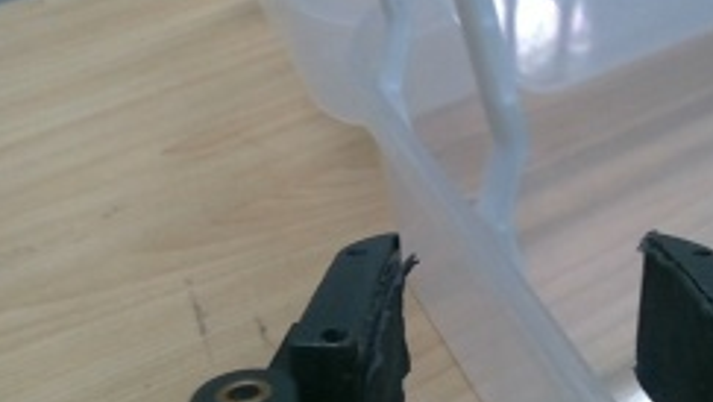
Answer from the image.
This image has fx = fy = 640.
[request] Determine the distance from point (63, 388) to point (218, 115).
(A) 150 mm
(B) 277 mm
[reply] (A)
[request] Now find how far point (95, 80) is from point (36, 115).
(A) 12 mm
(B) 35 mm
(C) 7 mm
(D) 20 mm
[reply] (B)
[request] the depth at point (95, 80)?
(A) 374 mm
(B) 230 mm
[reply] (A)
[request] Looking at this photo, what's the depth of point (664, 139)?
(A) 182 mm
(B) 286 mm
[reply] (B)
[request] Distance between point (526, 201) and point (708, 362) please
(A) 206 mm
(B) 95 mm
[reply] (A)
